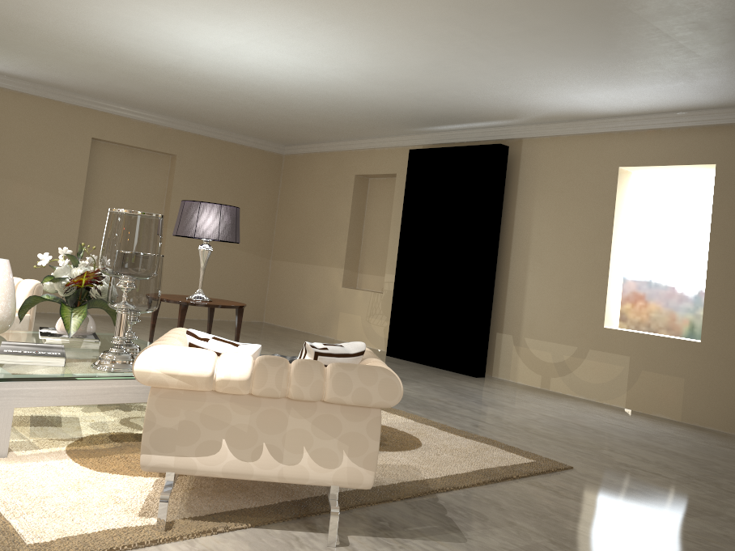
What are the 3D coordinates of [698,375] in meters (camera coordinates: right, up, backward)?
(2.44, -0.73, -5.39)

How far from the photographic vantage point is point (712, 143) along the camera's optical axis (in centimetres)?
540

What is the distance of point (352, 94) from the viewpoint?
6.19 m

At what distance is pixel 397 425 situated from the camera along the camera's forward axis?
4064mm

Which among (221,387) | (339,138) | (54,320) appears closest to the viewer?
(221,387)

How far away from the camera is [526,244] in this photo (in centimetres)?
657

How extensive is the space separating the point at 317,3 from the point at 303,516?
288 cm

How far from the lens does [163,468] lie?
2.28 meters

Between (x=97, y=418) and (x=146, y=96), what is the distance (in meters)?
4.74

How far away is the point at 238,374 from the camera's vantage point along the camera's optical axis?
2249mm

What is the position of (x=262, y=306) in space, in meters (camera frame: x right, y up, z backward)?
(-1.38, -0.40, -9.49)

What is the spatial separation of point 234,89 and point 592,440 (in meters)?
4.30

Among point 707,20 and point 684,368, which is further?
point 684,368

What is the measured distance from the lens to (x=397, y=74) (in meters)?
5.38

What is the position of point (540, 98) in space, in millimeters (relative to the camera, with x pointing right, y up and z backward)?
(1373, 1407, -5623)

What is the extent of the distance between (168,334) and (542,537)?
59.0 inches

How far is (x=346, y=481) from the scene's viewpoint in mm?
2355

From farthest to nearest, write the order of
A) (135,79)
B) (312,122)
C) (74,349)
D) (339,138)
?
(339,138) > (312,122) > (135,79) > (74,349)

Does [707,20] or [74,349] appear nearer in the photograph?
[707,20]

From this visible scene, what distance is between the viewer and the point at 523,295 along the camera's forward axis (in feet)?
21.5

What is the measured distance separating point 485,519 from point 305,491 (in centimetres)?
67

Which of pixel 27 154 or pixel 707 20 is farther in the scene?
pixel 27 154

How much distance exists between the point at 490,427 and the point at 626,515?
1.47m
